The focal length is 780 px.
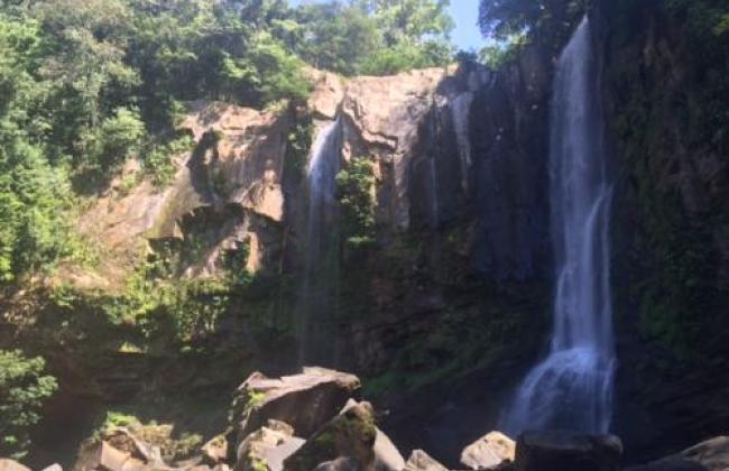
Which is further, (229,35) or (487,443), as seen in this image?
(229,35)

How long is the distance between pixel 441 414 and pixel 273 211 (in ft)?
30.4

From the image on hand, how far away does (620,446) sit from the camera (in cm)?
1205

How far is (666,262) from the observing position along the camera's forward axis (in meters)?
15.7

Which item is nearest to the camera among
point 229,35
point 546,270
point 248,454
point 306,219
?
point 248,454

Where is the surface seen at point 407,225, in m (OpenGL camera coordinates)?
(1.24, 0.27, -22.52)

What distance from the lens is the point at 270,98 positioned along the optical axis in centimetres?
2961

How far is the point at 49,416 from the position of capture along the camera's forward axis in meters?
23.3

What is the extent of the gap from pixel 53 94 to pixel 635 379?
2122 centimetres

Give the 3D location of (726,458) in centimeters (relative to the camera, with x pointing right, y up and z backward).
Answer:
(441, -271, -955)

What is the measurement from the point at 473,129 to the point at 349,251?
5125 mm

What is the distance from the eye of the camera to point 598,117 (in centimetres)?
2092

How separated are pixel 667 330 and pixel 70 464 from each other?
16.2 meters

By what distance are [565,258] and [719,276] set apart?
589 centimetres

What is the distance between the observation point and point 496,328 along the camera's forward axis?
2036 cm

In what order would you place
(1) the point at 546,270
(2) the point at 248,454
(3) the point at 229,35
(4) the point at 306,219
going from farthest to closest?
(3) the point at 229,35 → (4) the point at 306,219 → (1) the point at 546,270 → (2) the point at 248,454

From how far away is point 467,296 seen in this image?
2112 cm

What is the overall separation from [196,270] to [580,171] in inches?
464

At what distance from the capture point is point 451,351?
2061cm

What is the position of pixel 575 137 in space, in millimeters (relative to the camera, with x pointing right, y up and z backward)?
(5792, 2689, -21453)

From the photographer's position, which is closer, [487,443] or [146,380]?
[487,443]

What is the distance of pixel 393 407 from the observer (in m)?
19.8

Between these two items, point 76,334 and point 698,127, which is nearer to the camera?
point 698,127
